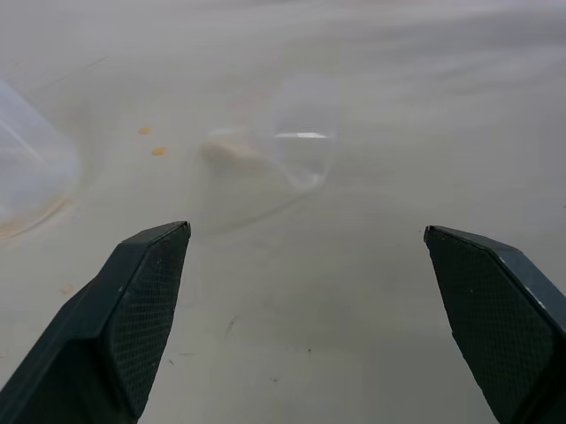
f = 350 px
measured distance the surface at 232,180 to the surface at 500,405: 14.8 cm.
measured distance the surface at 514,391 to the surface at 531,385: 0.5 cm.
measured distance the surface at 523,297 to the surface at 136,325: 7.2 cm.
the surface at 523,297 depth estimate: 6.2 cm.
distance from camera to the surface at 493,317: 7.0 cm.
